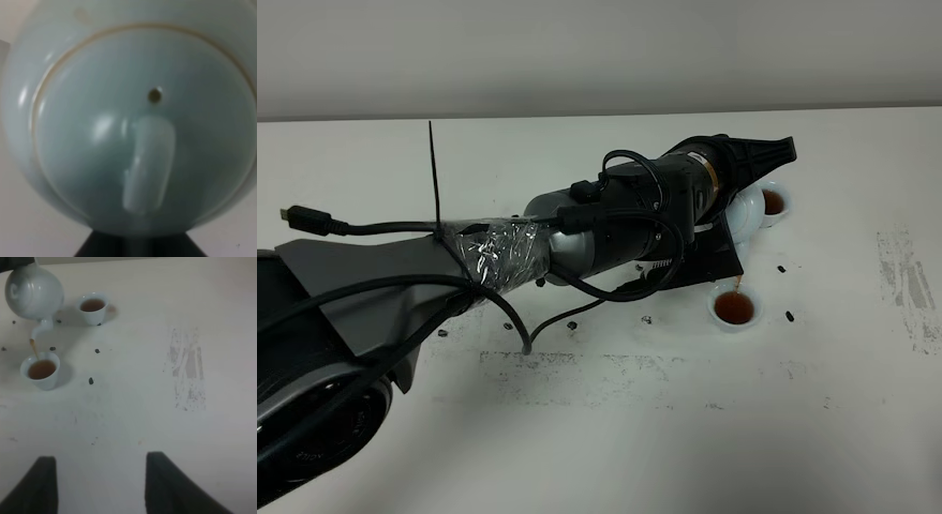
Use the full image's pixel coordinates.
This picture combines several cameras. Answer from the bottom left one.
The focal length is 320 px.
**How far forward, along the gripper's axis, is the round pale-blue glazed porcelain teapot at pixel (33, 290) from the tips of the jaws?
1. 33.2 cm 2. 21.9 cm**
1. 33.2 cm

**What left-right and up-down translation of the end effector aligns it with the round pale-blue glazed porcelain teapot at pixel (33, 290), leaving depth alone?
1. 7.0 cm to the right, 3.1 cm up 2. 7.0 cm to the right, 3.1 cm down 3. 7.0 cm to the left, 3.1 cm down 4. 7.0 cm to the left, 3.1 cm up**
4. 7.0 cm to the left, 3.1 cm up

